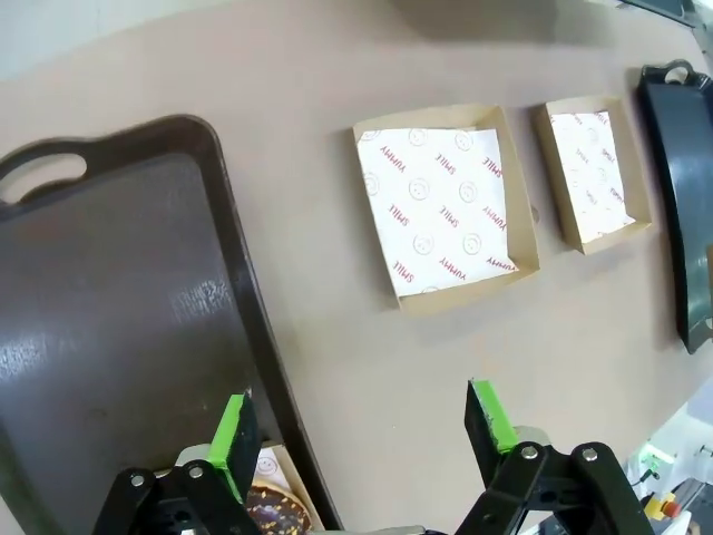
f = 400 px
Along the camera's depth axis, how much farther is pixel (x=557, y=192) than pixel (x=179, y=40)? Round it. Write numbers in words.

three inches

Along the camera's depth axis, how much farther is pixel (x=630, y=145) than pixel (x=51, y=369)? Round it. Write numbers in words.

five inches

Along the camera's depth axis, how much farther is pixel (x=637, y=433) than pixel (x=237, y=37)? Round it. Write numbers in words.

six inches

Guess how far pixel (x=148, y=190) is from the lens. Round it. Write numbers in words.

ten inches

